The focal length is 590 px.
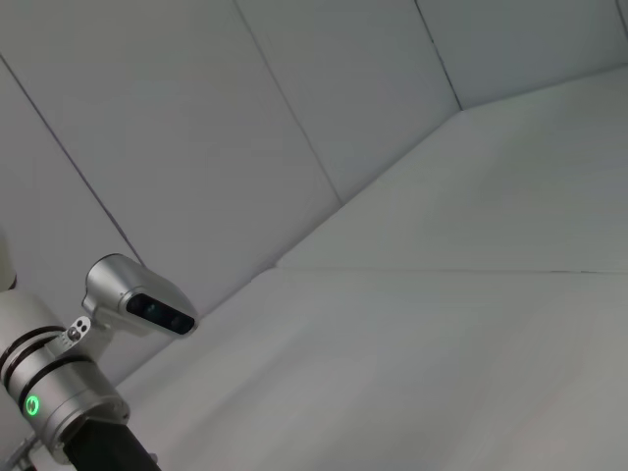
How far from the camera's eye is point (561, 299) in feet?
1.738

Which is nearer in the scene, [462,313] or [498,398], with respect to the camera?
[498,398]

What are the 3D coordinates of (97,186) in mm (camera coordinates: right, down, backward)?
(-340, -79, -915)

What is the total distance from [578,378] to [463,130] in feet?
2.565

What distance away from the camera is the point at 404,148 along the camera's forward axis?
1.225 m

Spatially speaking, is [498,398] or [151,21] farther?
[151,21]

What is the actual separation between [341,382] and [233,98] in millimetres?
601

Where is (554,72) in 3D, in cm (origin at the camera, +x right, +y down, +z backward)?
(42.4, -30.1, -108.3)

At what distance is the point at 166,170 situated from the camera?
0.969 m

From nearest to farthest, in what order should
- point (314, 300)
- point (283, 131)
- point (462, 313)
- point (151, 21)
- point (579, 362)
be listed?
point (579, 362) → point (462, 313) → point (314, 300) → point (151, 21) → point (283, 131)

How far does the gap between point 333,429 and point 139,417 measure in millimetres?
351

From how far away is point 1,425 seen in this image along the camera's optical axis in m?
0.845

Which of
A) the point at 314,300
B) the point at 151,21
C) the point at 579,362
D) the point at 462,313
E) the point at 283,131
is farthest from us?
the point at 283,131

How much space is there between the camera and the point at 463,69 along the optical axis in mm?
1220

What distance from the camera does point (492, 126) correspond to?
1082 mm

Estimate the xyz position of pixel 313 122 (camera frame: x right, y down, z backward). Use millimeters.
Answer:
(-12, -218, -1112)

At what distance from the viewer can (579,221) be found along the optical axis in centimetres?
63.4

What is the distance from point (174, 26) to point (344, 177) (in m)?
0.408

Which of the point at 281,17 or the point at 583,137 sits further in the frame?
the point at 281,17

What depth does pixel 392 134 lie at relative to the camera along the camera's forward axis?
1.208m

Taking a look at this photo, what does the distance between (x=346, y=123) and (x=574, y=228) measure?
0.604m

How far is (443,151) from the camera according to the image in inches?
43.53

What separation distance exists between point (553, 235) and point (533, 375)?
8.70 inches
